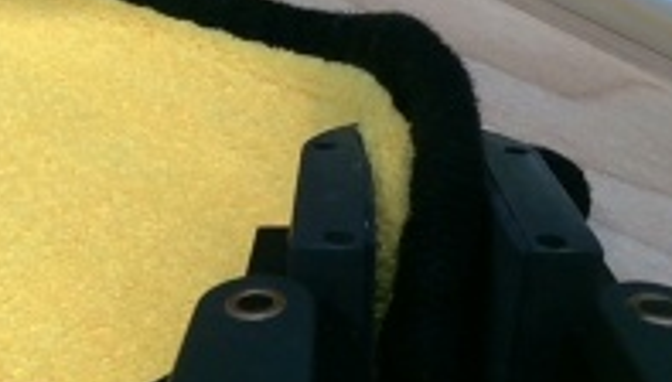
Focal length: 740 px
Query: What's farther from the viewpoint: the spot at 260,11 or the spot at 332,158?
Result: spot at 260,11
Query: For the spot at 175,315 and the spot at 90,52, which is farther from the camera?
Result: spot at 90,52
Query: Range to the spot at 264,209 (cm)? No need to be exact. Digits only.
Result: 11
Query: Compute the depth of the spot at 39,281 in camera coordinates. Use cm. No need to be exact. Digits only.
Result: 11
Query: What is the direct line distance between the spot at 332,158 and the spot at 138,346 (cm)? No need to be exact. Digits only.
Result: 4
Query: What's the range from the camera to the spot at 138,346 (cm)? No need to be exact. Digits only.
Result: 10
